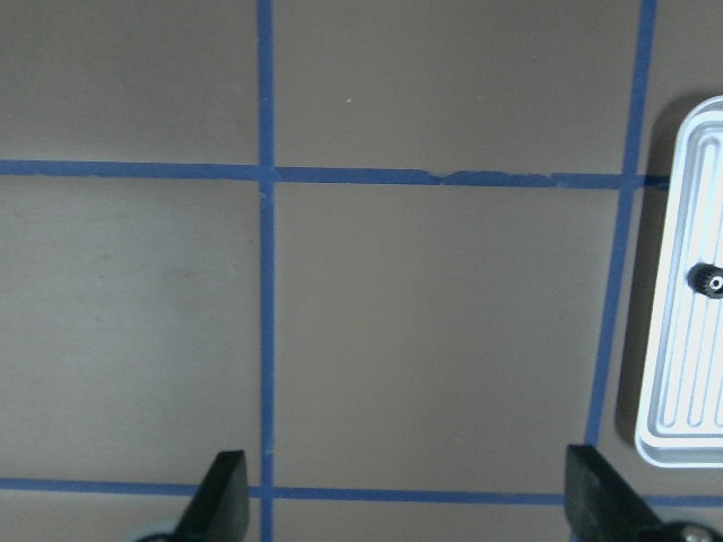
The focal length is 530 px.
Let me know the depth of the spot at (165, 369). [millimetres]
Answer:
Roughly 380 millimetres
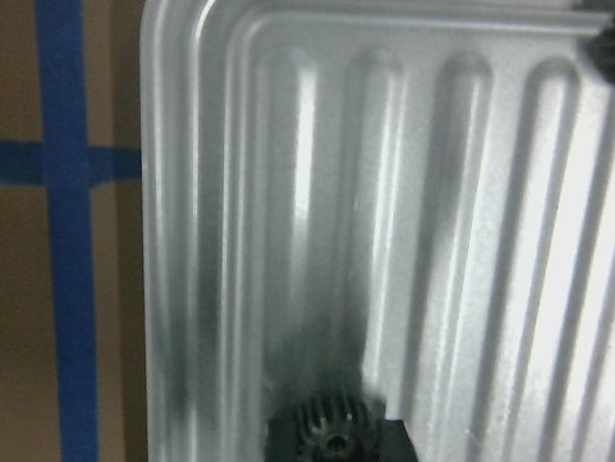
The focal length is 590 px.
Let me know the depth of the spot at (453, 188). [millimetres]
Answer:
Roughly 143 millimetres
